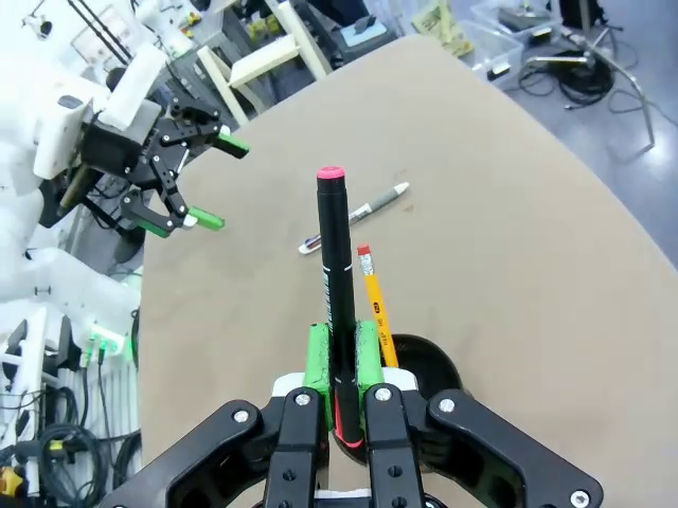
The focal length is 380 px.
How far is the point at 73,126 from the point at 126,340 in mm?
559

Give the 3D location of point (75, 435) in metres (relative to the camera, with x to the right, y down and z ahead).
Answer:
(-0.544, 0.358, 0.599)

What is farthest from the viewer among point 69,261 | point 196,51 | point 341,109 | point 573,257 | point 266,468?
point 196,51

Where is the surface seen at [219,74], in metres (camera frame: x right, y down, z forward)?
(-0.466, -0.727, 1.319)

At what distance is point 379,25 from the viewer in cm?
157.3

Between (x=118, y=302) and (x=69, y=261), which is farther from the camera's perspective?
(x=118, y=302)

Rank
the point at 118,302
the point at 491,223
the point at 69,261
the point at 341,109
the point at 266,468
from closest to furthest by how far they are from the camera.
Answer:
the point at 266,468, the point at 491,223, the point at 341,109, the point at 69,261, the point at 118,302

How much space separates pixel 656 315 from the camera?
0.773 ft

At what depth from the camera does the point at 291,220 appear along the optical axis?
1.526ft

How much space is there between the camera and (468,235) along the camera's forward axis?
1.156 ft

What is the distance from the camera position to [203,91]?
200.4 centimetres

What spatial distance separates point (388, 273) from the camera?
0.370 metres

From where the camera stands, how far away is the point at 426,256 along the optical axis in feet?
1.187

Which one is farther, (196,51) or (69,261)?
(196,51)

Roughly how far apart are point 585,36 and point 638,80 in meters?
0.353

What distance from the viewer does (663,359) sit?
217mm

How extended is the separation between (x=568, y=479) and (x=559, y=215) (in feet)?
1.045

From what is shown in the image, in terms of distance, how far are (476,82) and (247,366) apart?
0.458m

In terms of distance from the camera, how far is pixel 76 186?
11.62 inches

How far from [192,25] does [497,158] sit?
7.884 feet

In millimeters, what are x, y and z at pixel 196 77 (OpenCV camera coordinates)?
(-815, -1048, 1907)

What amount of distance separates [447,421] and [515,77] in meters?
2.003
